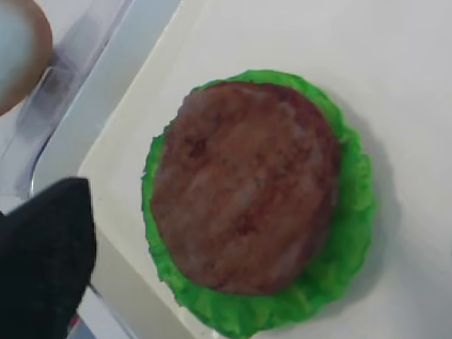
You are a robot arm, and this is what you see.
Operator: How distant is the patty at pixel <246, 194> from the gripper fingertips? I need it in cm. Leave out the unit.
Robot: 8.6
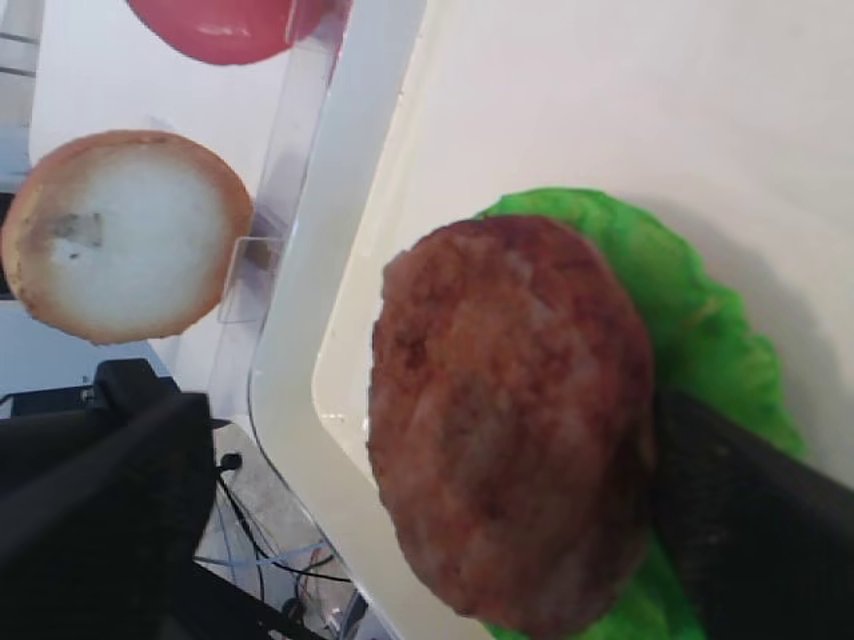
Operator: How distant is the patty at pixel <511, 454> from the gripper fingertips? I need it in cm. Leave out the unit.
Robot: 1.6
